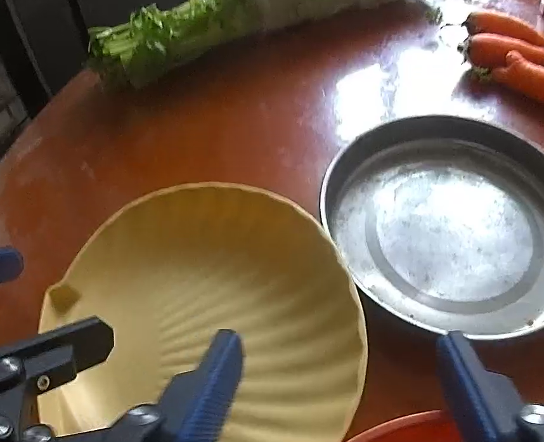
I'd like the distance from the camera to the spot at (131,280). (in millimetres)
Around 188mm

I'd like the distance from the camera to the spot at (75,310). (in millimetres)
Around 173mm

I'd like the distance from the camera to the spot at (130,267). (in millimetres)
Around 190mm

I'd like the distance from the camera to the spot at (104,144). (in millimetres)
Around 289mm

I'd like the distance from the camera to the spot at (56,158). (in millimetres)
Around 293mm

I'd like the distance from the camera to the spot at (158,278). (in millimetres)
Around 189mm

